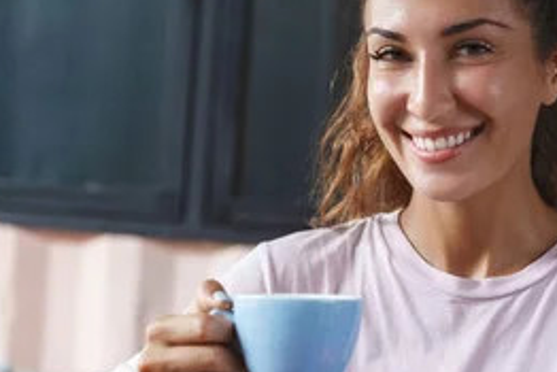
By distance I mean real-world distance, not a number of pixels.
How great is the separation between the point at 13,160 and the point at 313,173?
0.71 metres

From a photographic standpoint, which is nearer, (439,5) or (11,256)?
(439,5)

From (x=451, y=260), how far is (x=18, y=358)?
5.53 ft

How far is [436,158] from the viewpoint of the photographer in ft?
5.56

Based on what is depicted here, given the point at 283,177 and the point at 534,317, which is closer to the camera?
the point at 534,317

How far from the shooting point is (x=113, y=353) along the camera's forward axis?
3.13 metres

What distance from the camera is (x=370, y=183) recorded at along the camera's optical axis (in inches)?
75.1

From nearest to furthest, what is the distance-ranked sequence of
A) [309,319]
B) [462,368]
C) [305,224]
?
[309,319]
[462,368]
[305,224]

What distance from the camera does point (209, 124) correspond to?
3.10 metres

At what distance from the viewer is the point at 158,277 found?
310 cm

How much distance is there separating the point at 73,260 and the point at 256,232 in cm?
44

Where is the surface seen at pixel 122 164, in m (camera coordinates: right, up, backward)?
(-0.34, 0.05, -3.20)

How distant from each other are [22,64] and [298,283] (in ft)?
5.46

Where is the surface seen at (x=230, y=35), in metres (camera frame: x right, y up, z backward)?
(-0.10, 0.32, -3.09)

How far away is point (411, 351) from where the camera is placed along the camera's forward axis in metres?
1.68

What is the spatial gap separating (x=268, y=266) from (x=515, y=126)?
34 cm

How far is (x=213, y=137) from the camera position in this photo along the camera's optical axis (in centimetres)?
309

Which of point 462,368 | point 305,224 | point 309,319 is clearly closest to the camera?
point 309,319

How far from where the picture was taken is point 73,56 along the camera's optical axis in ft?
10.7

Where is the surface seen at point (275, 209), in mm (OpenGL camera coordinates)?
(-7, -48, -3021)

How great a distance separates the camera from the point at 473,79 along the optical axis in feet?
5.50

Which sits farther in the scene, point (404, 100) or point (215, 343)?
point (404, 100)

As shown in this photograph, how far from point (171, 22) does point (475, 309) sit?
1.60 meters
